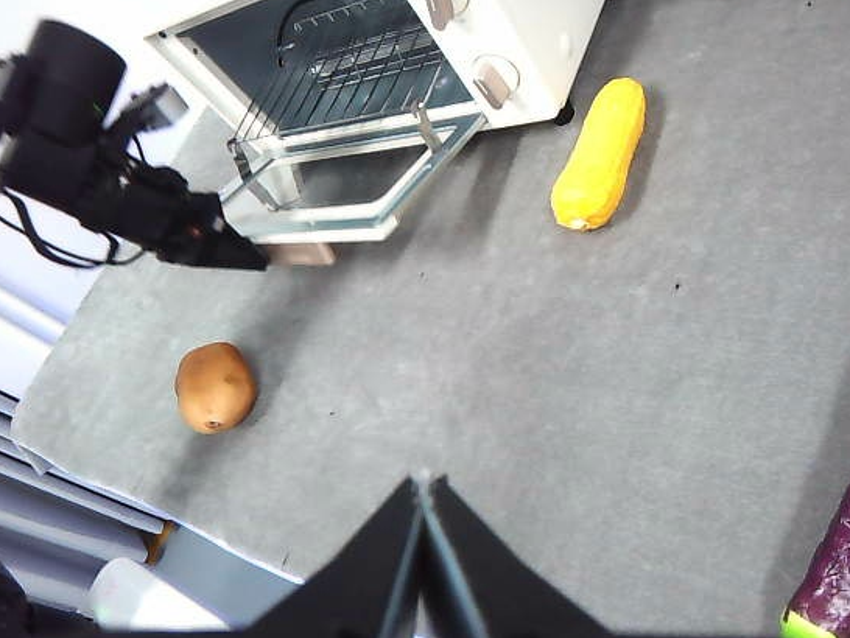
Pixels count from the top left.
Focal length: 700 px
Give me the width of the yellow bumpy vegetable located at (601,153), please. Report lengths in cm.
Around 4.2 cm, I'd say.

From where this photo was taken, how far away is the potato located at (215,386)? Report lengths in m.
0.575 m from the camera.

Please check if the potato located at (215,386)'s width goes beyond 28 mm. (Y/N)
Y

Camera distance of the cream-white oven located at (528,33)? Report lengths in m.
That's 0.489 m.

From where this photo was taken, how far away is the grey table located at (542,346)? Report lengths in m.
The grey table located at (542,346) sits about 0.475 m away.

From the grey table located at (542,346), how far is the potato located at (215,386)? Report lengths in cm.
~27.3 cm

